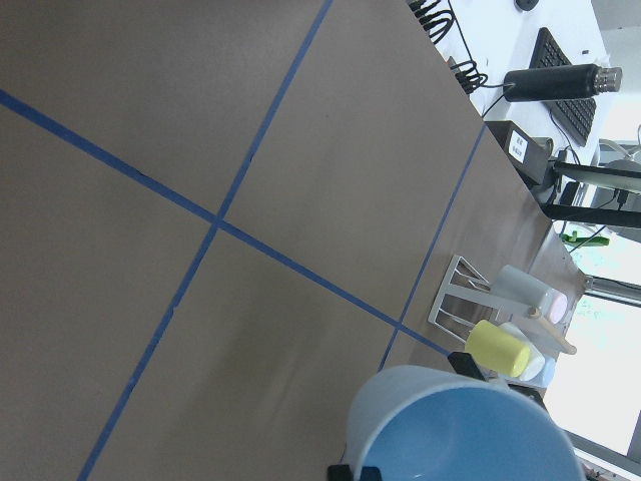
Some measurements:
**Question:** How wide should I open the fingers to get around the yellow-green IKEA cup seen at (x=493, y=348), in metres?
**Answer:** The span of the yellow-green IKEA cup seen at (x=493, y=348) from edge to edge is 0.065 m.

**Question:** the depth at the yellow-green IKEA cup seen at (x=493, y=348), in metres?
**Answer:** From the lens, the yellow-green IKEA cup seen at (x=493, y=348) is about 0.746 m away.

